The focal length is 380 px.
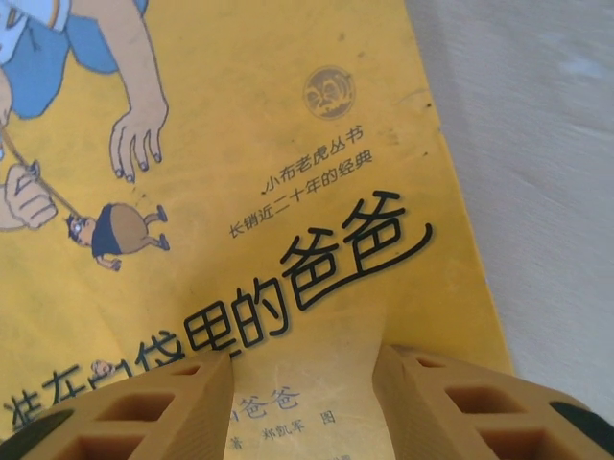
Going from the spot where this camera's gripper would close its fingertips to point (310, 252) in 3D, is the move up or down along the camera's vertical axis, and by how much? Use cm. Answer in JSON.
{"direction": "up", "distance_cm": 2.9}

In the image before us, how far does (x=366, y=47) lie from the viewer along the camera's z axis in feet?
0.271

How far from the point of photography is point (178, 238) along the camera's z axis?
9.8 centimetres

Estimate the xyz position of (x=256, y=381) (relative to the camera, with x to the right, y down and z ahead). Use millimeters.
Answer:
(-13, 42, 103)

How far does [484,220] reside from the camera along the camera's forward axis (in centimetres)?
9.0

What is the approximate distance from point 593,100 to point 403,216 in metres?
0.048

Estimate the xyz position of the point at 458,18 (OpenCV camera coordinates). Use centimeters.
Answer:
(3.3, -4.6, 8.1)

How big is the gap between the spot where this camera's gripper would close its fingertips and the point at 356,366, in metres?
0.013

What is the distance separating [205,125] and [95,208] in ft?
0.127

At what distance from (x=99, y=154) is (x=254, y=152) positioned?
42 mm

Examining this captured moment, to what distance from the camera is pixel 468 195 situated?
3.52 inches

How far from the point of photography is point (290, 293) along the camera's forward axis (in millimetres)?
96

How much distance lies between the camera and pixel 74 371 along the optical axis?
0.367 feet

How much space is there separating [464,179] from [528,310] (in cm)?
3.8

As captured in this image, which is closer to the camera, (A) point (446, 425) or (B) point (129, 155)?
(A) point (446, 425)

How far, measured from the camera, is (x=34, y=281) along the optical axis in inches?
4.24

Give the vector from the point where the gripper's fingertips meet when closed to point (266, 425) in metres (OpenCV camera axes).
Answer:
(-0.012, 0.020, 0.012)

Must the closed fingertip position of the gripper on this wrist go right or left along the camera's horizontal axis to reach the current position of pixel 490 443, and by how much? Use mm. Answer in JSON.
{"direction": "right", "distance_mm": 28}

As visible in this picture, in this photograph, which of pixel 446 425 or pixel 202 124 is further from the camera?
pixel 202 124

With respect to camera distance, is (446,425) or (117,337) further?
(117,337)

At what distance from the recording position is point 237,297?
0.324 feet

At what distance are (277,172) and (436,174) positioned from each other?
0.037 m

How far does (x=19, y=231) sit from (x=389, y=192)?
4.01 inches

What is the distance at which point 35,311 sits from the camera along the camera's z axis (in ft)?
0.360

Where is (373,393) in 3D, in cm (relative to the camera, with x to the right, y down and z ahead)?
(1.9, 4.3, 9.9)
